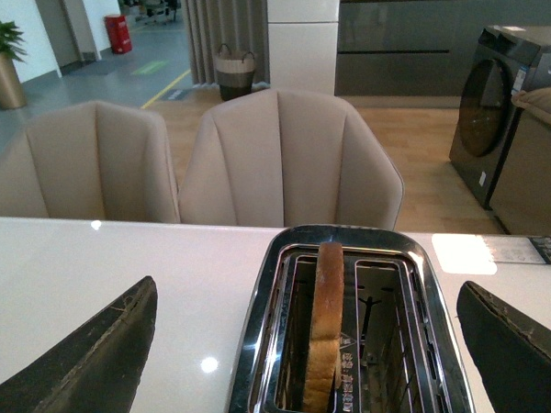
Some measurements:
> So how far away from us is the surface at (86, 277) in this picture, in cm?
60.5
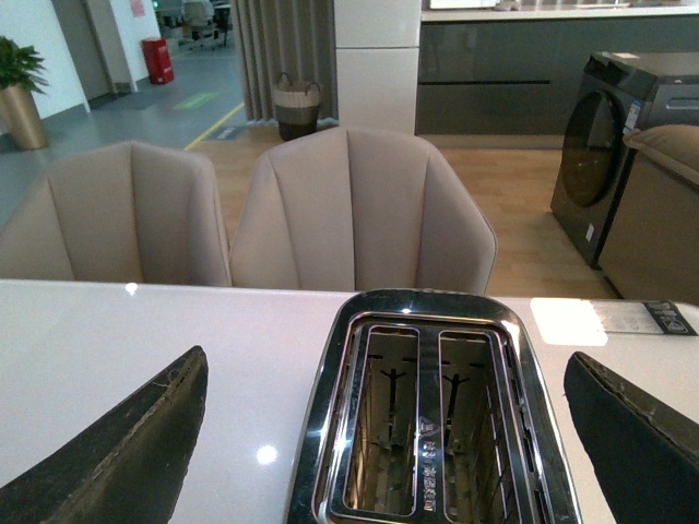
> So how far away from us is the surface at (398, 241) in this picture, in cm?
89.4
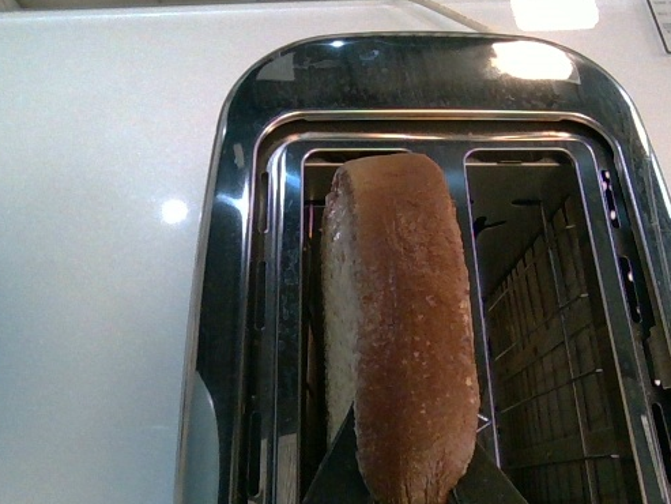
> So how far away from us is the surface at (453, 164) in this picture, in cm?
17.9
